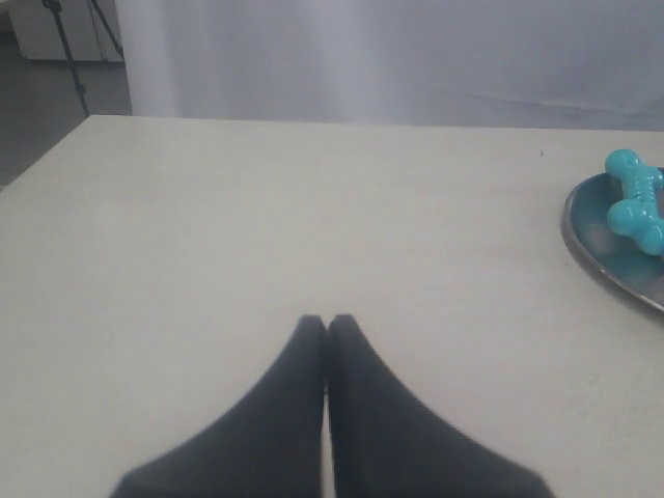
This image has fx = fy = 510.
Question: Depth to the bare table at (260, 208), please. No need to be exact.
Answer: 50 cm

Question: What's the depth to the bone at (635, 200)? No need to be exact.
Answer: 43 cm

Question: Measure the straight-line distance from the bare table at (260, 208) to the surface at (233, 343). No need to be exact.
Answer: 18 cm

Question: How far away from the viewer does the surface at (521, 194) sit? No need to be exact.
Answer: 52 cm

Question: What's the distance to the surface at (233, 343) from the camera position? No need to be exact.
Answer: 35 cm

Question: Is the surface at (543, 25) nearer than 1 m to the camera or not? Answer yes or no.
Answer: yes

